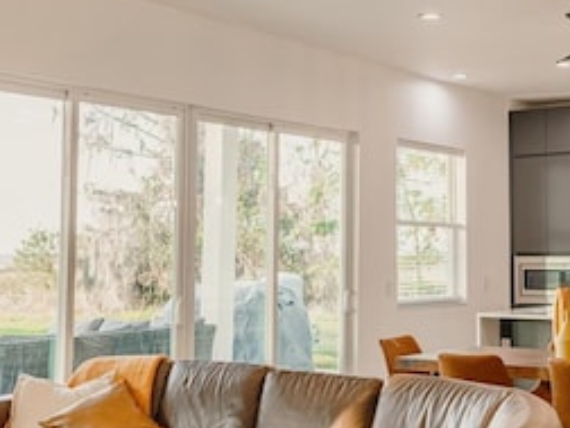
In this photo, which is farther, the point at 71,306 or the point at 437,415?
the point at 71,306

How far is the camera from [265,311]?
6849 millimetres

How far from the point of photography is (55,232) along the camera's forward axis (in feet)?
18.5

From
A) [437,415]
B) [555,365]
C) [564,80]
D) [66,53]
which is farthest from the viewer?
[564,80]

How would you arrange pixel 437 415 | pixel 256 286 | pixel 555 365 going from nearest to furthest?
pixel 437 415
pixel 555 365
pixel 256 286

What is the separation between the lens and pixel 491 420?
3.22m

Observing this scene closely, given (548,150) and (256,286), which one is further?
(548,150)

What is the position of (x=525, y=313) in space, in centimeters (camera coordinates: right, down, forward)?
(182, 76, 725)

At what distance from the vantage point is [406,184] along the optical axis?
8186 mm

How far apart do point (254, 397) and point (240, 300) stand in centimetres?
244

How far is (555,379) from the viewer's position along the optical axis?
4.69m

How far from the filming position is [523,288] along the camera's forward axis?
30.5ft

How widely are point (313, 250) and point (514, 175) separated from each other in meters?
3.07

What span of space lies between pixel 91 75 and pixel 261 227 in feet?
5.57

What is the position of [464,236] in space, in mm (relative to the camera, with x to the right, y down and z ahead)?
(1634, 209, 8764)

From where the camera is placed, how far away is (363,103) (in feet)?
24.9

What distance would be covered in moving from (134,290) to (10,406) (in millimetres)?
1467

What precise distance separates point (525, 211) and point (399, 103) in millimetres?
2152

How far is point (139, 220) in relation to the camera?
19.8 feet

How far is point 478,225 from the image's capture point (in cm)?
892

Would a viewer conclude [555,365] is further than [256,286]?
No

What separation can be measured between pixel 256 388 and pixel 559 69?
4.59 m

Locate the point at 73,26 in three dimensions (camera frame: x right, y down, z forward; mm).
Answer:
(-1164, -1054, 5642)
